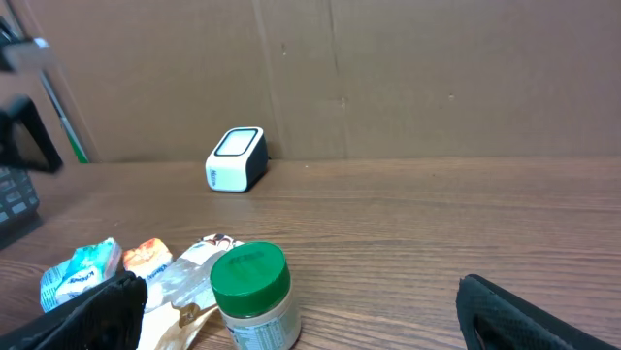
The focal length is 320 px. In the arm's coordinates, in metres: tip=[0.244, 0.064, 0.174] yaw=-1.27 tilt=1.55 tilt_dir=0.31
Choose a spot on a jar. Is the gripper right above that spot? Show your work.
Jar: at (251, 291)
Spot straight below the gripper: below the picture
Gap right in the picture ≈ -0.060 m
Gap up in the picture ≈ 0.108 m
Picture right, in the arm's axes = (cos(yaw), sin(yaw)) = (cos(-1.27), sin(-1.27)) = (0.296, -0.955)
Picture up, in the arm's axes = (-sin(yaw), cos(yaw)) = (0.955, 0.296)
Move = gap right · picture right + gap up · picture up = -0.060 · (0.296, -0.955) + 0.108 · (0.955, 0.296) = (0.085, 0.089) m
Target = tip + move = (0.244, 0.064) + (0.085, 0.089) = (0.329, 0.153) m
Distance to move = √(0.085² + 0.089²) = 0.123 m
Lined up (within 0.02 m)? 0.123 ≥ 0.02, so no
